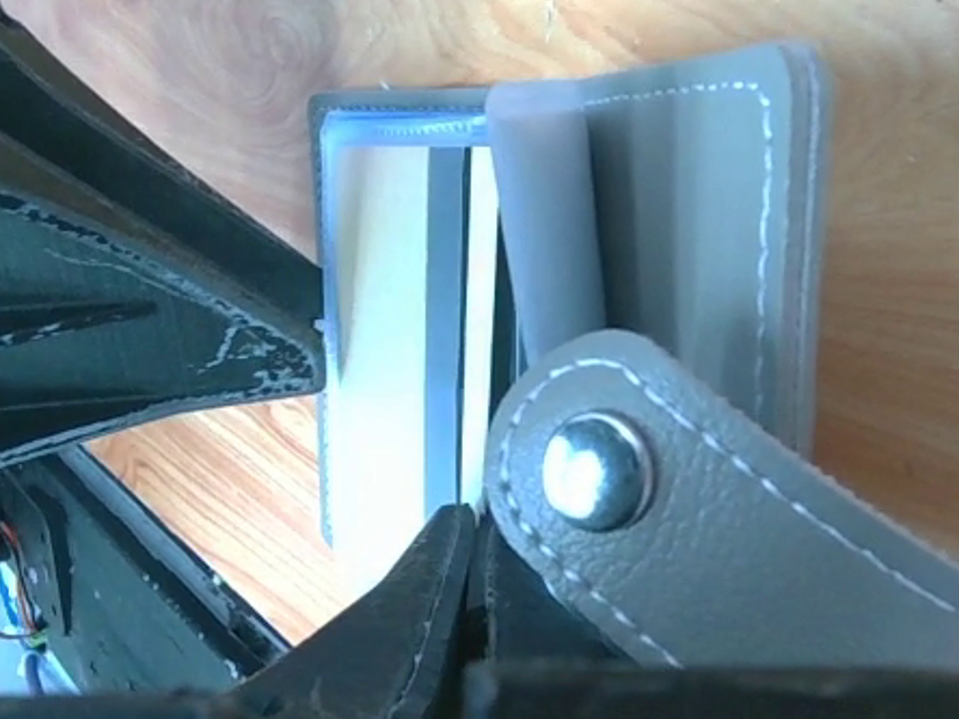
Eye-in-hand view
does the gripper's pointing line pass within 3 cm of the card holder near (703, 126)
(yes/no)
No
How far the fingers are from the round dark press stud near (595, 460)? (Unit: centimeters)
6.5 cm
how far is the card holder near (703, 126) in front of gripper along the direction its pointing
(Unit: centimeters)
1.2 cm
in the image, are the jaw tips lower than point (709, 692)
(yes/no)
No
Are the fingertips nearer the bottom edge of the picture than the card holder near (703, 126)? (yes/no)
Yes
